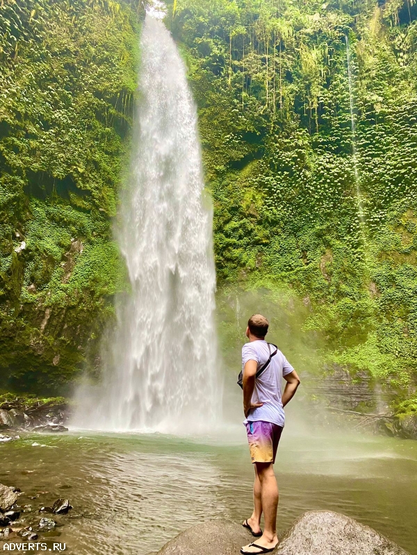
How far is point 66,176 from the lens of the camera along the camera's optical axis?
42.5 feet

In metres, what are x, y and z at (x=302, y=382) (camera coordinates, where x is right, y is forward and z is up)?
(3.01, 11.91, -3.37)

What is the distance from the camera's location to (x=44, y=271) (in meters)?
11.6

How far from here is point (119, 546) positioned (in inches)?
104

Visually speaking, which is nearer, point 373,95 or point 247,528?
point 247,528

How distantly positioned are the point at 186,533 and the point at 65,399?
971 centimetres

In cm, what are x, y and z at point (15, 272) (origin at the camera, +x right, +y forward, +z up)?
(-567, 1096, 13)

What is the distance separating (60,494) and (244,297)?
10.4 meters

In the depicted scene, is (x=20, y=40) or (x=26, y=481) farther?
(x=20, y=40)

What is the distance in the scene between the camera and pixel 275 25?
17.3 metres

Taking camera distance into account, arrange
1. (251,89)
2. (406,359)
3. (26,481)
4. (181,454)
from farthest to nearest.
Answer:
1. (251,89)
2. (406,359)
3. (181,454)
4. (26,481)

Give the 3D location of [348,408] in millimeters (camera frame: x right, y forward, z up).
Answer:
(4224, 11242, -3952)

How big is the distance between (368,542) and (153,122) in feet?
51.0

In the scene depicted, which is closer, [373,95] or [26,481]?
[26,481]

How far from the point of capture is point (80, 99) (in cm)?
1402

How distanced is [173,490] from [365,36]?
19279mm

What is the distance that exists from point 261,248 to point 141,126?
6.91 metres

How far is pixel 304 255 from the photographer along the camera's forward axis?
45.8ft

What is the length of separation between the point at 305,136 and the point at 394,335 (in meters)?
8.82

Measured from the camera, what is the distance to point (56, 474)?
4559mm

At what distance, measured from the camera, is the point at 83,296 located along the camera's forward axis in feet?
39.6

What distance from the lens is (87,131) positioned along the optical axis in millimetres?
14031

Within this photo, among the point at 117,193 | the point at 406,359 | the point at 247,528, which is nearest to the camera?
the point at 247,528
